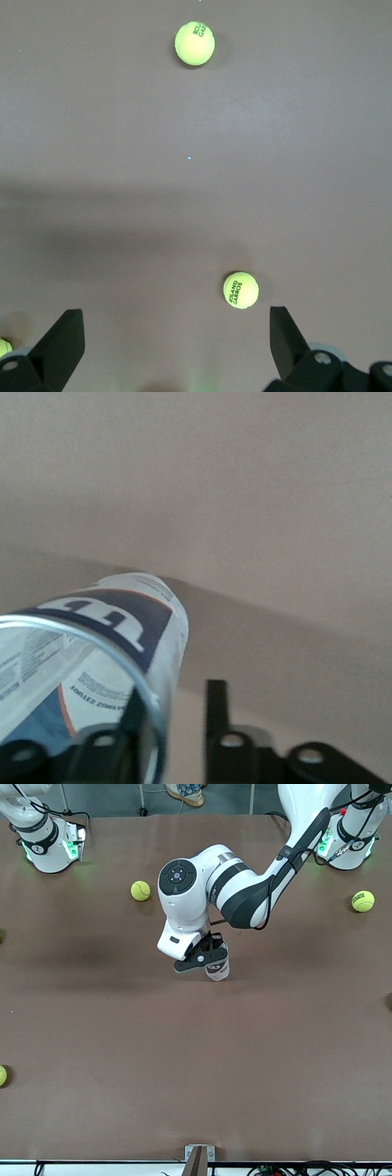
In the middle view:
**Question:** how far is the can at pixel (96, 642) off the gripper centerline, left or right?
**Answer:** About 2.3 centimeters left.

